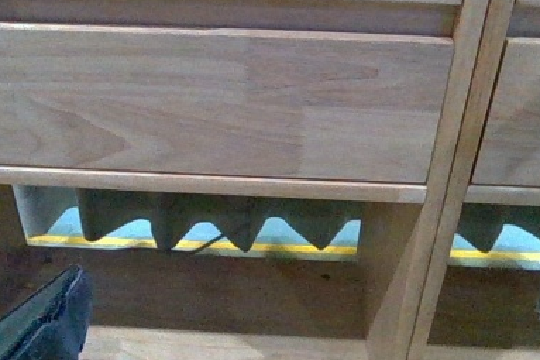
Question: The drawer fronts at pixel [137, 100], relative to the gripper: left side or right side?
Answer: left

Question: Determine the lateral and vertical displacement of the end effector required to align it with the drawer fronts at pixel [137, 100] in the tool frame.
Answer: left by 10.9 cm and down by 11.0 cm

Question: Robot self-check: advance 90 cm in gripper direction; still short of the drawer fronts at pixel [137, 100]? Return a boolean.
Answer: false

